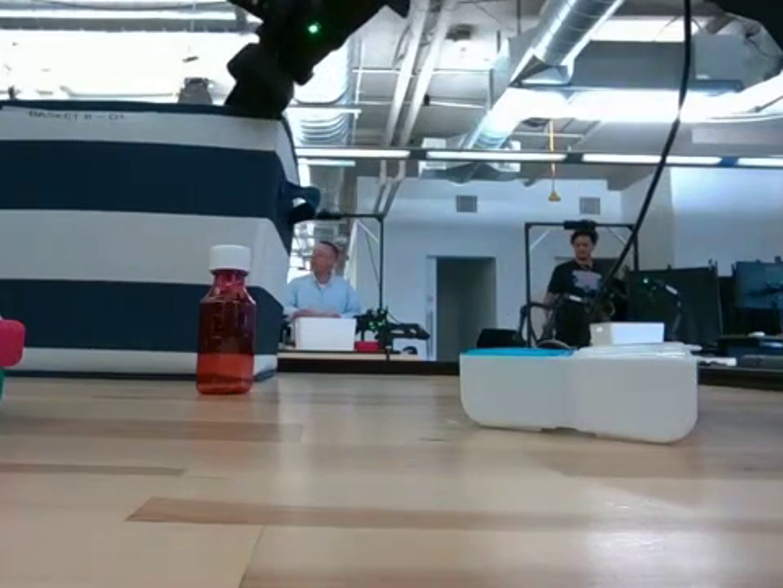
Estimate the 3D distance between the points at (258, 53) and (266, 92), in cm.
3.4
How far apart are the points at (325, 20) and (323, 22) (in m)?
0.002
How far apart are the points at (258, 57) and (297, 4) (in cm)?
6.8
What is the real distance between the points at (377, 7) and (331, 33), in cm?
4.6
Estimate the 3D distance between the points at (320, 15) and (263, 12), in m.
0.052
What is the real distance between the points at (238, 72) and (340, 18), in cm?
10.6
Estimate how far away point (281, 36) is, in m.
0.505
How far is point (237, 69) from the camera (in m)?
0.464
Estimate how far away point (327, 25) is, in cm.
48.6
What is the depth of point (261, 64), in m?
0.465
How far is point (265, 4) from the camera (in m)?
0.480
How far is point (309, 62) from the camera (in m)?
0.518
